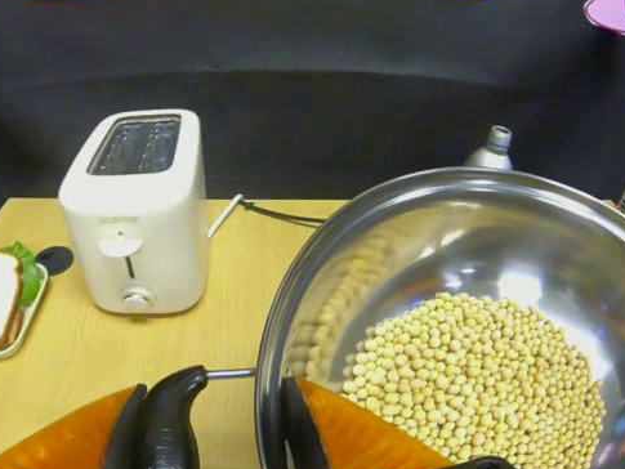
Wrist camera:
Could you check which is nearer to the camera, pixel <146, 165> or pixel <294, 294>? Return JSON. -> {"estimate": "pixel <294, 294>"}
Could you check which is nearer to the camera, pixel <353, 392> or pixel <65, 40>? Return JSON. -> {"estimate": "pixel <353, 392>"}
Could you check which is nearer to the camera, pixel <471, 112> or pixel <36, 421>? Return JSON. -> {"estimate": "pixel <36, 421>"}
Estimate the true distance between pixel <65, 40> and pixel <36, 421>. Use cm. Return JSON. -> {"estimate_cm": 53.3}
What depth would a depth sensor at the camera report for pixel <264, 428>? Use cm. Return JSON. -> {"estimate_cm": 11.8}
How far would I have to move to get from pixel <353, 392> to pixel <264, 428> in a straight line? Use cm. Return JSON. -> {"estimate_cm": 8.2}
